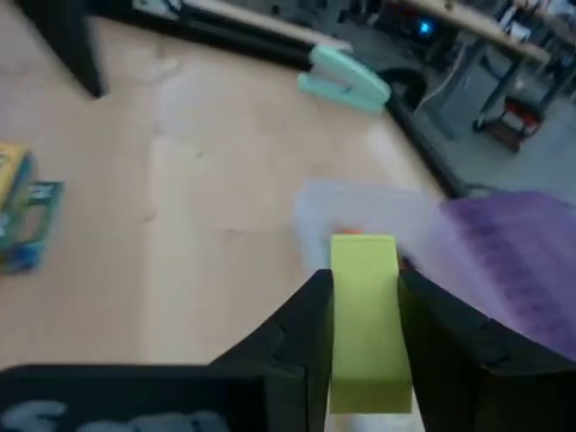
Prompt: I need to know: is the surface at <544, 28> nearer the camera than the surface at <352, 31> is?
A. No
B. Yes
Response: B. Yes

Prompt: Give me the depth of the surface at <213, 167>.
A. 14.6 cm
B. 21.6 cm
C. 31.8 cm
D. 9.9 cm
Response: C. 31.8 cm

Prompt: What's the z-distance of the surface at <274, 378> from the camera?
A. 7.9 cm
B. 3.9 cm
C. 1.9 cm
D. 0.9 cm
Response: B. 3.9 cm

Prompt: The surface at <141, 203> closer than 60 cm to the lens?
A. Yes
B. No
Response: A. Yes

Prompt: Check the photo: how much farther is the surface at <275, 243> than the surface at <115, 251>?
A. 1.0 cm
B. 2.8 cm
C. 1.7 cm
D. 4.6 cm
Response: D. 4.6 cm

